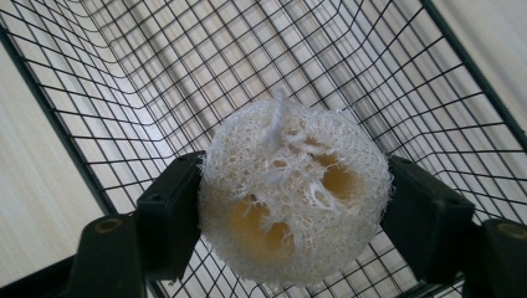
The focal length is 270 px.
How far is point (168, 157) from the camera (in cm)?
18.7
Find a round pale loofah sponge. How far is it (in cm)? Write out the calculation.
Position in the image: (297, 178)
Edges: (203, 174), (380, 216)
Apparent span = √((380 − 203)² + (216 − 174)²) = 182 px
Actual span ≈ 5.0 cm
Depth = focal length × actual span ÷ apparent span = 270 × 5.0 ÷ 182 = 7.4 cm
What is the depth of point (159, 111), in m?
0.188
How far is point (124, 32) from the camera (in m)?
0.189
